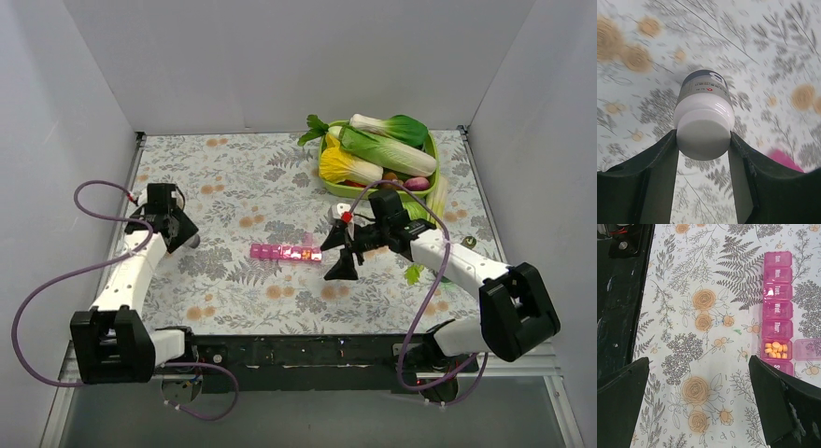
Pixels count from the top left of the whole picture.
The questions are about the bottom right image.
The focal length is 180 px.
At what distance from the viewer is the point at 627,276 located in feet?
1.158

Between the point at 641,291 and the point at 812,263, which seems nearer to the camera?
the point at 812,263

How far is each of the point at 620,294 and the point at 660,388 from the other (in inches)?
7.82

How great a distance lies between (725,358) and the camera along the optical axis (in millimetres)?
270

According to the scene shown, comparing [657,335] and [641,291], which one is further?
[641,291]

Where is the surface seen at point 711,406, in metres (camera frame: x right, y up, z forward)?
(0.003, -0.097, 0.252)

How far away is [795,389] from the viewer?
8.4cm

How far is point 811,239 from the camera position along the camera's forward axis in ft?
1.025

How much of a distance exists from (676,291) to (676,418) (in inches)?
8.09

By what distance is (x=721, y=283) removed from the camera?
31.2cm

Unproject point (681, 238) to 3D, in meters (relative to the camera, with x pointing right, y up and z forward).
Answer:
(-0.054, 0.192, 0.359)

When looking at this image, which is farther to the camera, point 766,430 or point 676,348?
point 676,348

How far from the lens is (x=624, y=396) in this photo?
0.331 feet

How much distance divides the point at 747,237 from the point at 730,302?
5.27 inches

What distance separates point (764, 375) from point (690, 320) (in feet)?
0.655

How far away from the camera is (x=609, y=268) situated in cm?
36.5

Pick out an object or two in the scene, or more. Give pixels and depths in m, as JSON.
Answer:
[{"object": "containers", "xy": [778, 308], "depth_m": 0.258}]

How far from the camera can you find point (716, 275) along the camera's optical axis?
319 mm
